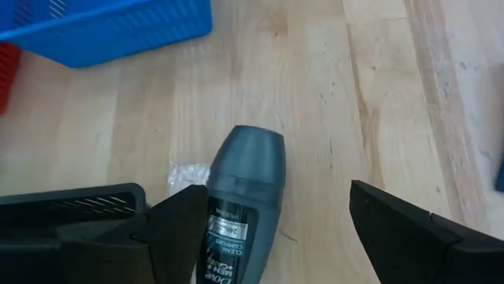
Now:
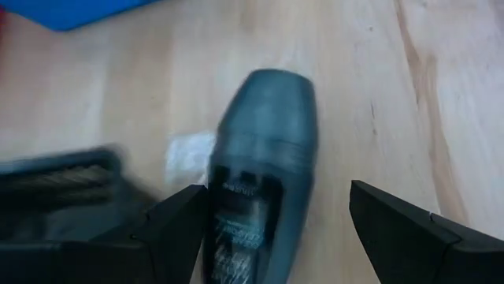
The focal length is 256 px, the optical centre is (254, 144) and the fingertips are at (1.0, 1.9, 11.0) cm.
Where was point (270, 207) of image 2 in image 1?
[249, 228]
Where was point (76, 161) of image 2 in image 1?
[108, 192]
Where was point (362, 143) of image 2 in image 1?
[322, 175]
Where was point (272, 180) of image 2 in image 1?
[250, 209]
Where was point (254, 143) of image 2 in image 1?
[237, 182]
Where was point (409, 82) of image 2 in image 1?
[359, 128]
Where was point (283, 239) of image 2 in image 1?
[257, 250]
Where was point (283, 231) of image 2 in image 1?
[258, 245]
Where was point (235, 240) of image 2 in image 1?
[224, 249]
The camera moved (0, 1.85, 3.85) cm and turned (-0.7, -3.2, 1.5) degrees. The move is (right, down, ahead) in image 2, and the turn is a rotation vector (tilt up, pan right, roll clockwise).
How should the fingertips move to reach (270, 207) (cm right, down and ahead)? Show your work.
Same point in image 1: (249, 228)
Lens distortion: small
Without the rotation = (249, 228) rotated by (0.7, 3.2, -1.5) degrees = (265, 225)
Parallax in y = 225 - 207 = 18 px
Pixels from centre = 225 - 144 = 81 px
Depth = (focal length · move down - pixels from centre · move ahead) / parallax = (256 · 1.85 - 81 · 3.85) / 18 = (473.6 - 311.85) / 18 = 161.75 / 18 = 9.0 cm
Right of the camera = (x - centre x) · depth / focal length = (270 - 254) · 9.0 / 256 = 0.6 cm
Down from the camera = (y - centre y) · depth / focal length = (207 - 144) · 9.0 / 256 = 2.2 cm
Offset = (right, down, depth) - fingertips = (0.6, 2.2, 9.0) - (1.0, 1.9, 11.0) = (-0.4, 0.3, -2.0) cm
Would closing now pinch that exact spot? yes
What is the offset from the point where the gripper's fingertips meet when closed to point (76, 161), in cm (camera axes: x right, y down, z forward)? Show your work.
Same point in image 1: (108, 192)
Lens distortion: small
Without the rotation = (108, 192) rotated by (0.7, 3.2, -1.5) degrees = (128, 191)
Parallax in x = 128 - 76 = 52 px
Pixels from centre = 128 - 254 = -126 px
Depth = (focal length · move right - pixels from centre · move ahead) / parallax = (256 · 0 - (-126) · 3.85) / 52 = (0 - (-485.1)) / 52 = 485.1 / 52 = 9.3 cm
Right of the camera = (x - centre x) · depth / focal length = (76 - 254) · 9.3 / 256 = -6.5 cm
Down from the camera = (y - centre y) · depth / focal length = (161 - 144) · 9.3 / 256 = 0.6 cm
Offset = (right, down, depth) - fingertips = (-6.5, 0.6, 9.3) - (1.0, 1.9, 11.0) = (-7.5, -1.3, -1.7) cm
Would closing now pinch that exact spot? no
